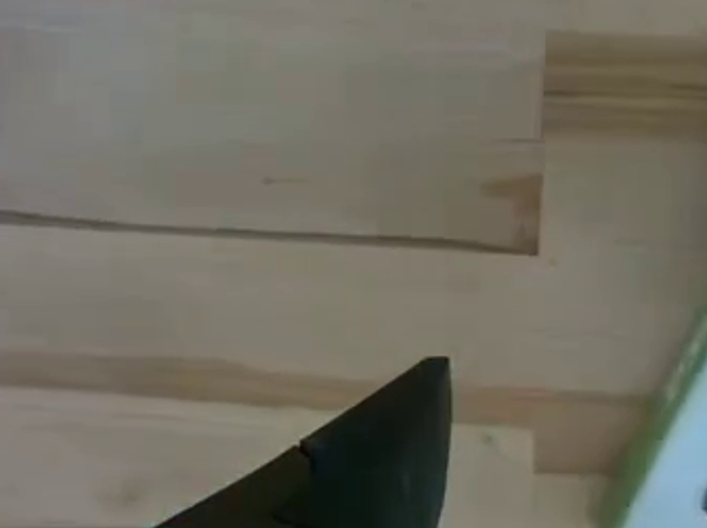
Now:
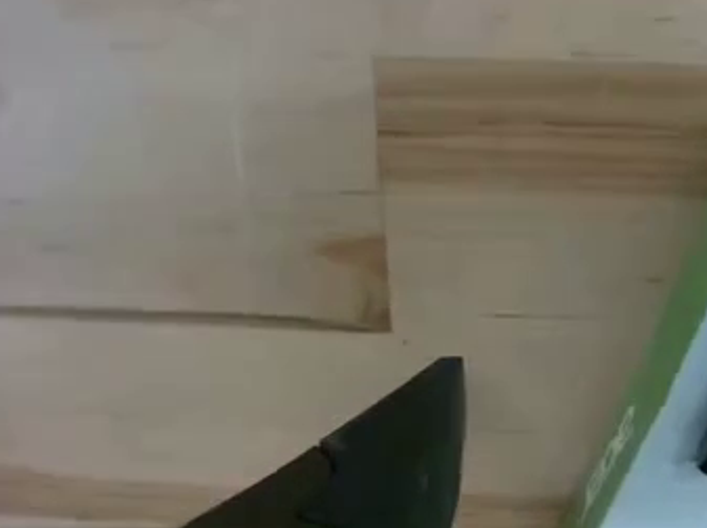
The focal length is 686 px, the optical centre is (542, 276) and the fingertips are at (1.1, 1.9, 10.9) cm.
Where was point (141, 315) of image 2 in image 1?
[338, 238]
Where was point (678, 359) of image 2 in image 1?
out of view
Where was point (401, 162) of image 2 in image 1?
[559, 117]
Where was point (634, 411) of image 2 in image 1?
out of view
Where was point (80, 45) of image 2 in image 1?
[313, 21]
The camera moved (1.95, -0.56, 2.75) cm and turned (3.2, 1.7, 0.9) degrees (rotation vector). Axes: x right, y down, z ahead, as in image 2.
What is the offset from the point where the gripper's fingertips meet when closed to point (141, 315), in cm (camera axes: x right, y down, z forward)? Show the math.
In image 1: (338, 238)
Lens distortion: small
Without the rotation = (338, 238) rotated by (-3.2, -1.7, -0.9) degrees = (316, 280)
Disparity in x = 316 - 141 = 175 px
Pixels from centre = 316 - 542 = -226 px
Depth = (focal length * move right - pixels from centre * move ahead) / disparity = (686 * 1.95 - (-226) * 2.75) / 175 = (1337.7 - (-621.5)) / 175 = 1959.2 / 175 = 11.2 cm
Right of the camera = (x - centre x) * depth / focal length = (141 - 542) * 11.2 / 686 = -6.5 cm
Down from the camera = (y - centre y) * depth / focal length = (315 - 276) * 11.2 / 686 = 0.6 cm
Offset = (right, down, depth) - fingertips = (-6.5, 0.6, 11.2) - (1.1, 1.9, 10.9) = (-7.6, -1.3, 0.3) cm
Between the fingers? no
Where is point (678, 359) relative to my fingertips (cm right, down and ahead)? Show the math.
In image 1: out of view, so can't triangulate
Depth: about 10.1 cm
Right of the camera = (x - centre x) * depth / focal length = (678 - 542) * 10.1 / 686 = 2.0 cm
Down from the camera = (y - centre y) * depth / focal length = (359 - 276) * 10.1 / 686 = 1.2 cm
Offset = (right, down, depth) - fingertips = (2.0, 1.2, 10.1) - (1.1, 1.9, 10.9) = (0.9, -0.7, -0.8) cm
Between the fingers? yes
